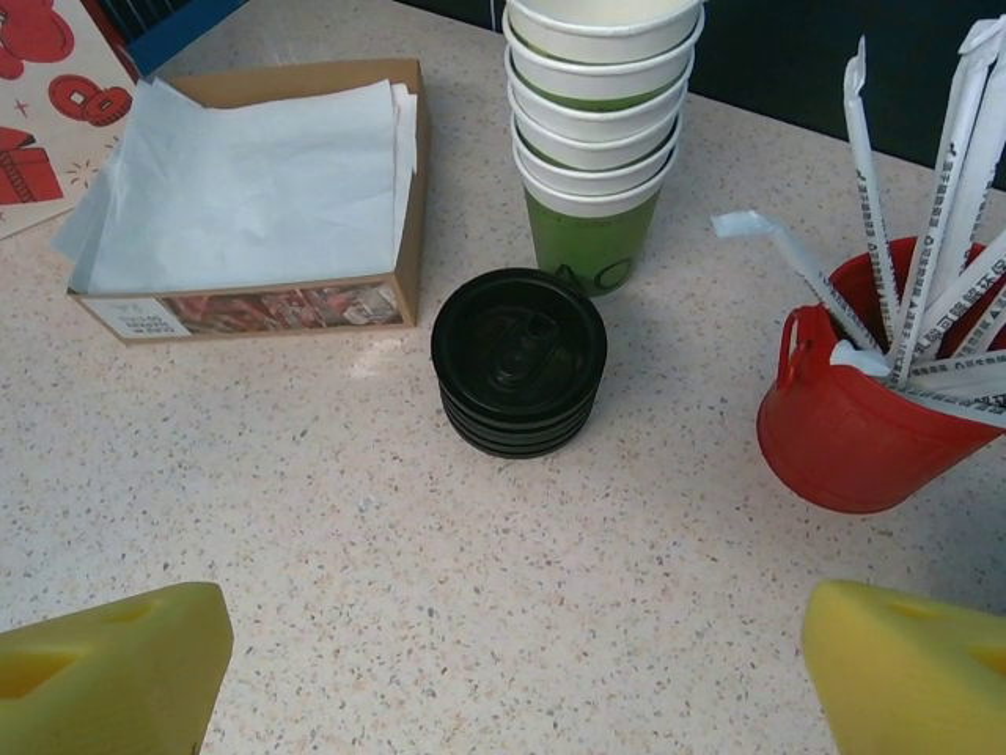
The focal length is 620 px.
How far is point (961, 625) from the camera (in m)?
0.073
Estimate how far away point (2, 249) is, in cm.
48.2
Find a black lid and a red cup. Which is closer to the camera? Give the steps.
Black lid: pixel (519, 337), depth ≈ 34.1 cm
Red cup: pixel (843, 441), depth ≈ 27.8 cm
Compare the depths: 27.8 < 34.1
Closer: red cup
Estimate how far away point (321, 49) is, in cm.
58.0
